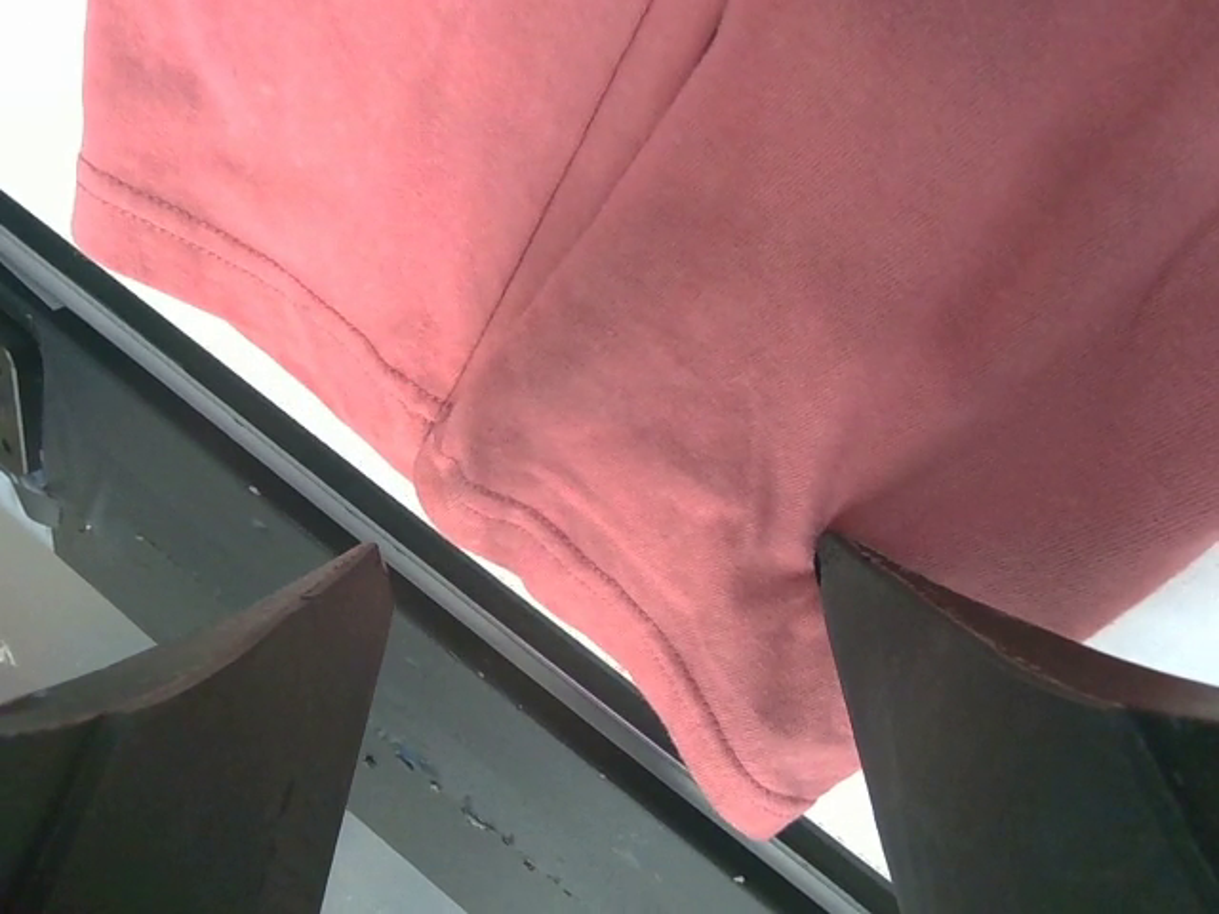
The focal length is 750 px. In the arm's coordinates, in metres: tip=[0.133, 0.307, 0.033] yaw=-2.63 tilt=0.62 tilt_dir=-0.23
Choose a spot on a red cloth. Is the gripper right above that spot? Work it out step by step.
Red cloth: pixel (688, 286)
Where the gripper would land: (625, 531)
Offset right in the picture ~ 0.009 m
Offset up in the picture ~ 0.051 m
Picture right, in the arm's axes = (cos(yaw), sin(yaw)) = (cos(-2.63), sin(-2.63)) = (-0.872, -0.490)
Picture up, in the arm's axes = (-sin(yaw), cos(yaw)) = (0.490, -0.872)
Move = offset right * picture right + offset up * picture up = 0.009 * (-0.872, -0.490) + 0.051 * (0.490, -0.872) = (0.017, -0.049) m
Target = tip + move = (0.133, 0.307) + (0.017, -0.049) = (0.150, 0.258) m
Distance to move = sqrt(0.017**2 + (-0.049)**2) = 0.052 m
Lined up (within 0.02 m)? 0.052 >= 0.02, so no
